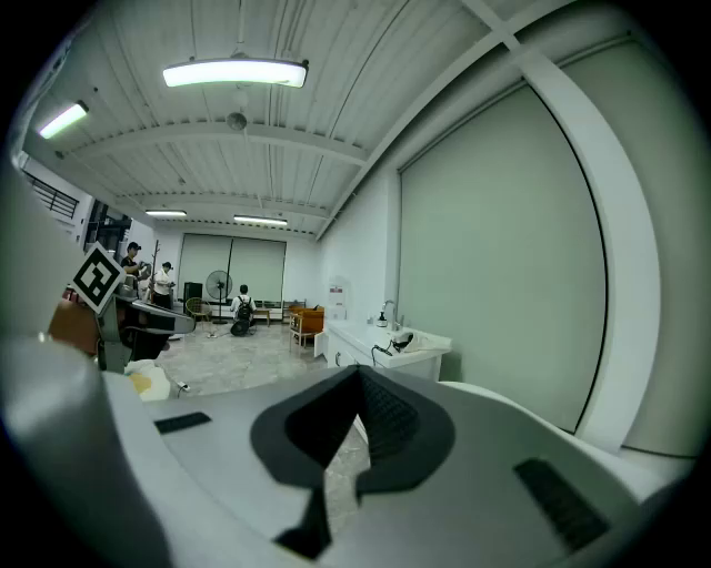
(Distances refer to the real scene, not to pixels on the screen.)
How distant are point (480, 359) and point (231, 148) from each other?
3572mm

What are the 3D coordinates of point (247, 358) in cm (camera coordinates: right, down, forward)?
(-172.6, 114.6, 217.2)

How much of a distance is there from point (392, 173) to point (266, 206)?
2845 millimetres

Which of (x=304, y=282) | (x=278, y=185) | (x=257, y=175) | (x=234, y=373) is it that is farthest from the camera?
(x=304, y=282)

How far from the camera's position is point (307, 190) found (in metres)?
2.90

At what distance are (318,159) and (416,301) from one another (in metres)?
2.35

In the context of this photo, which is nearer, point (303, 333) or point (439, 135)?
point (439, 135)

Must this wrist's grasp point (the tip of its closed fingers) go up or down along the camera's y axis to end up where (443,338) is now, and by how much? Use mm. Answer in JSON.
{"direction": "down", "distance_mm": 302}

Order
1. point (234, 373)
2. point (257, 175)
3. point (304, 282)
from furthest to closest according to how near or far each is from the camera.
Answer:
point (304, 282) > point (257, 175) > point (234, 373)

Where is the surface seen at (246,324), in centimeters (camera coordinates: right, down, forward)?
(-261.8, 92.6, 338.7)

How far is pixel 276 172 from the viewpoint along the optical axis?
2.31m

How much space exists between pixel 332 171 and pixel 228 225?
4129 millimetres

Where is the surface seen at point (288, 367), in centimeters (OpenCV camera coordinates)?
(-100.9, 118.1, 212.6)

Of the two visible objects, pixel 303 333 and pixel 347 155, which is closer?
pixel 347 155

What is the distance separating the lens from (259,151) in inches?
70.85

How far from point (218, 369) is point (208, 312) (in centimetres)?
308.7

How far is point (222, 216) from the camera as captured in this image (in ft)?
12.58

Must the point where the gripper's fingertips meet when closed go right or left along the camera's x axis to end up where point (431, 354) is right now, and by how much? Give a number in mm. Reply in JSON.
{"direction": "right", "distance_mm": 408}

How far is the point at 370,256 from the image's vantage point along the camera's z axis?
2.00 metres

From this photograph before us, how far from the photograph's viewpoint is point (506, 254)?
780 mm

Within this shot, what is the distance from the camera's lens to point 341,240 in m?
3.18

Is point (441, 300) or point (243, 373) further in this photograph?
point (243, 373)

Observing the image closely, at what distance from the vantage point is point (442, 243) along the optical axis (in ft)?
4.02

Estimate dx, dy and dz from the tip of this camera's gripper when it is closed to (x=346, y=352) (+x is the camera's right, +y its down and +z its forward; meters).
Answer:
(-0.094, 0.450, 1.081)

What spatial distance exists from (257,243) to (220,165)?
9.548 feet

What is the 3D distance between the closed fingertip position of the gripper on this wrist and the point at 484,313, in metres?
1.10

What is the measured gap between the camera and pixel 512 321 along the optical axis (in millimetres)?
721
